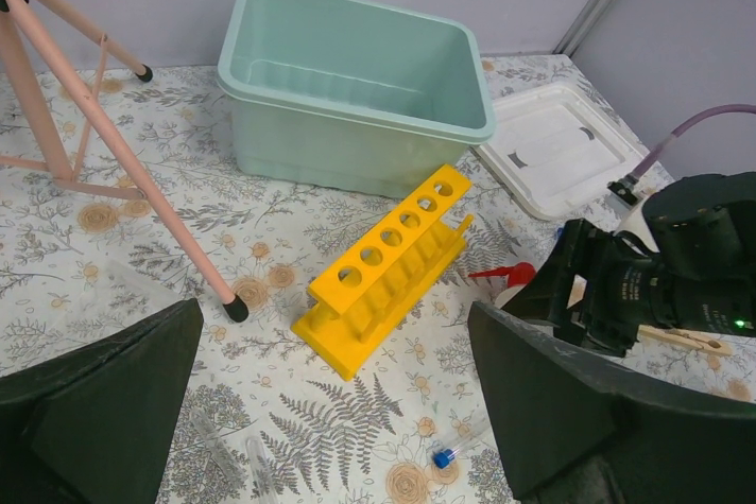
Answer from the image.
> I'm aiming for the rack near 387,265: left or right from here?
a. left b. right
b. right
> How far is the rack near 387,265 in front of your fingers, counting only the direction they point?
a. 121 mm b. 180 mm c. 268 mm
b. 180 mm
